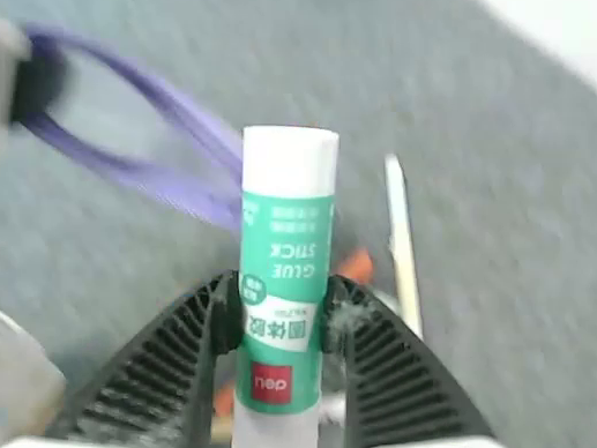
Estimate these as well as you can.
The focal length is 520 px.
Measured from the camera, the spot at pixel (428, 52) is 51.3 cm away.
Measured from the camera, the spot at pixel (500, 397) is 33.4 cm away.
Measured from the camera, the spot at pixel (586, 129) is 46.6 cm away.
